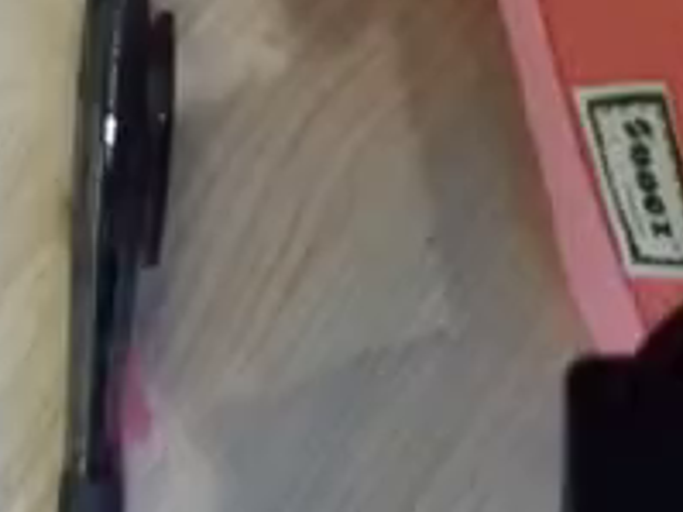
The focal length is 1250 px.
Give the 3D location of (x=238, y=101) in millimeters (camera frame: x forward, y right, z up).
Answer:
(244, -19, 29)

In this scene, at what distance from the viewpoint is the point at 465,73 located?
9.80 inches

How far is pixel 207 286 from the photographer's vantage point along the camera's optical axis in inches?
9.82

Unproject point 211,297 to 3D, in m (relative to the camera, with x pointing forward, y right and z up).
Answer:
(0.250, -0.025, -0.008)

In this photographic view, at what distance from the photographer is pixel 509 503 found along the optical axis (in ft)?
0.872

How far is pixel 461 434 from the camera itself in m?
0.262

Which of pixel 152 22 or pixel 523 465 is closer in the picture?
pixel 152 22

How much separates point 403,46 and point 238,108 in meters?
0.034

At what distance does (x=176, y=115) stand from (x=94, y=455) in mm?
65

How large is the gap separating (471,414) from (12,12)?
118 millimetres

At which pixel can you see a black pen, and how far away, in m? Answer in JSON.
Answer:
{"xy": [111, 331], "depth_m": 0.240}

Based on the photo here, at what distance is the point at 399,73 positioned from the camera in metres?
0.247

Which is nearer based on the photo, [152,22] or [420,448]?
[152,22]

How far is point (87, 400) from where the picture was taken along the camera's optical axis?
0.241 meters

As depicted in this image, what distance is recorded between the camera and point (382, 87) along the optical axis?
247 millimetres

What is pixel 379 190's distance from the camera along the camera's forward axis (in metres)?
0.251
